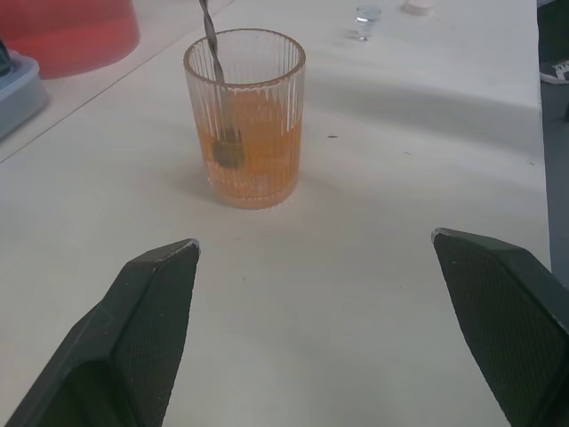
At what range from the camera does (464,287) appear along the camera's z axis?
0.09m

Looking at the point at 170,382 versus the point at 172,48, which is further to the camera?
the point at 172,48

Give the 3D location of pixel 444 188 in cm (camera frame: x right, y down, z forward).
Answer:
(11.7, -1.8, 25.3)

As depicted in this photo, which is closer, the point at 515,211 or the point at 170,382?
the point at 170,382

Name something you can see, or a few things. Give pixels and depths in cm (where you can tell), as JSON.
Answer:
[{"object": "ribbed glass", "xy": [244, 115]}, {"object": "pale table", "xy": [373, 293]}, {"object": "long spoon", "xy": [214, 53], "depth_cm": 19.5}]

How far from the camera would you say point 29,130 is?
299 millimetres

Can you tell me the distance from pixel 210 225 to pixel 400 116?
195 mm

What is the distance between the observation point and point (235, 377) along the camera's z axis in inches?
6.69

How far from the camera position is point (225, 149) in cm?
20.2

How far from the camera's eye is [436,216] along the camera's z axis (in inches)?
9.30

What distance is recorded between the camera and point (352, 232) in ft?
0.75

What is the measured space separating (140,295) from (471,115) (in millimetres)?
332

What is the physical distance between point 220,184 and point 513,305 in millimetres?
186

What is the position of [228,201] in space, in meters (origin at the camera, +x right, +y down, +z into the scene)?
(-0.037, -0.008, 0.239)

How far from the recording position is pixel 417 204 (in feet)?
0.80

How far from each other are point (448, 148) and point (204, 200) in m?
0.20

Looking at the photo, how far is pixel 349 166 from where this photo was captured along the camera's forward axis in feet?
0.88
